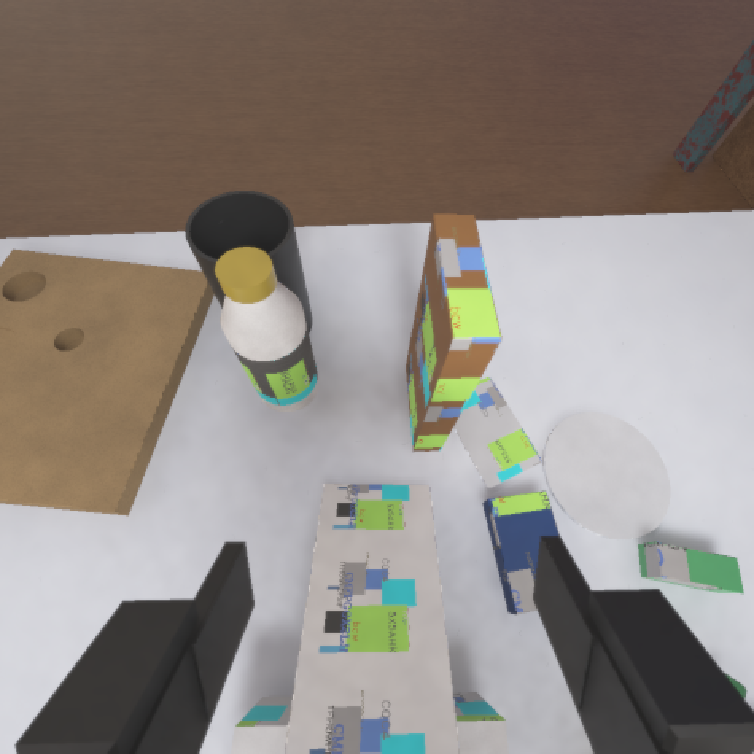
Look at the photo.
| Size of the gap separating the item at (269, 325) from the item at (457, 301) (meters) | 0.076 m |
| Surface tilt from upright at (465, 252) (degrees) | 90 degrees |
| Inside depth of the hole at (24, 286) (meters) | 0.014 m |
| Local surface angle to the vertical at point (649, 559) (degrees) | 0 degrees |
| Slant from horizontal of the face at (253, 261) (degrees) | 0 degrees |
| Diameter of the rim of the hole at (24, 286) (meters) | 0.034 m |
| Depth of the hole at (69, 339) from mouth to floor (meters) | 0.013 m |
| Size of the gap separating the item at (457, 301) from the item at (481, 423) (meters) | 0.004 m |
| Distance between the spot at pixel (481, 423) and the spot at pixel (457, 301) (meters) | 0.179 m |
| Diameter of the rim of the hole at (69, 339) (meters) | 0.023 m |
